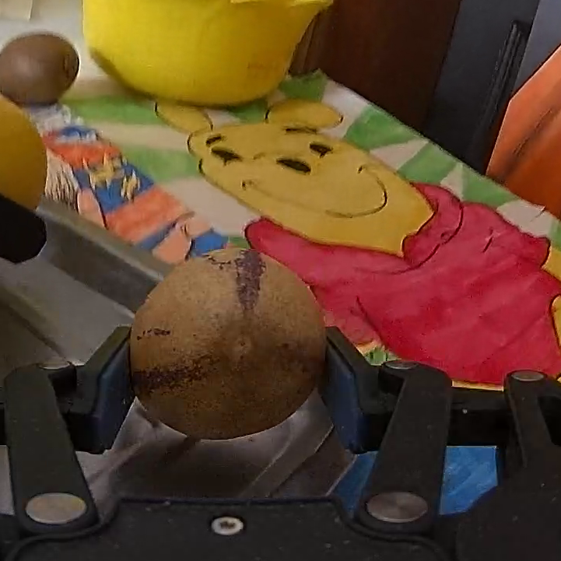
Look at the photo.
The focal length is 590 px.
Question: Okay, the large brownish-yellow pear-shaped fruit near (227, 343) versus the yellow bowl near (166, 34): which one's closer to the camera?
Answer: the large brownish-yellow pear-shaped fruit

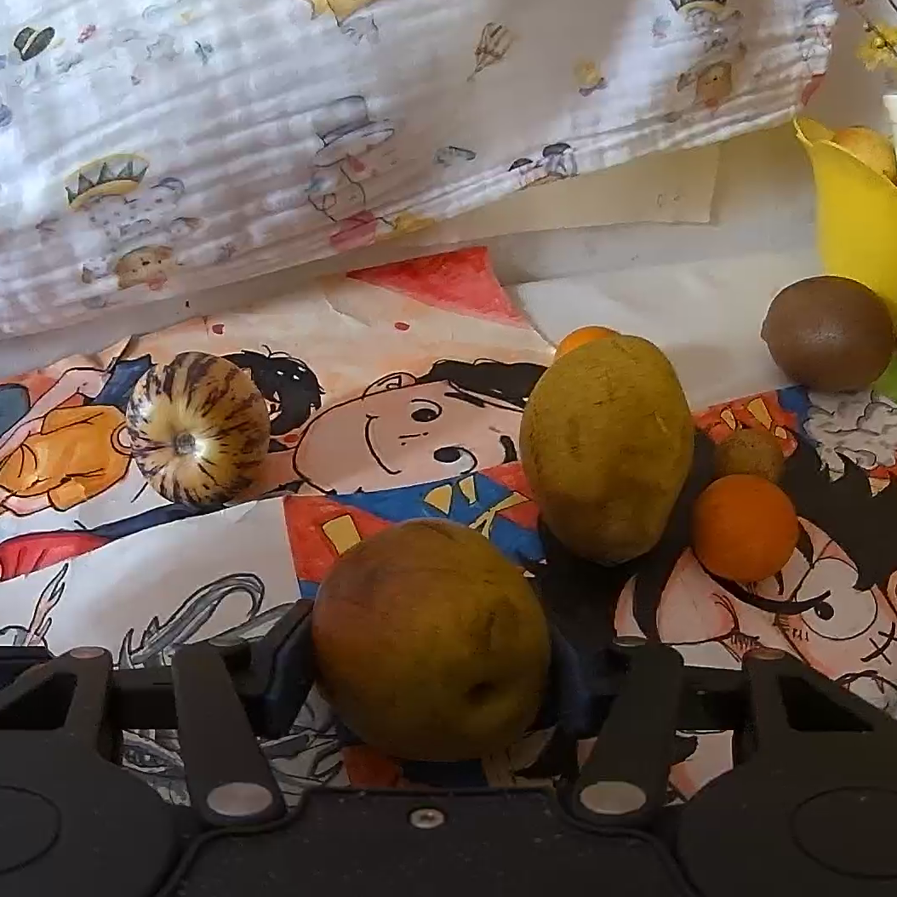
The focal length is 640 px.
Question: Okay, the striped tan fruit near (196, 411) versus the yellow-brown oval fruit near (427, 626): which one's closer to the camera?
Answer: the yellow-brown oval fruit

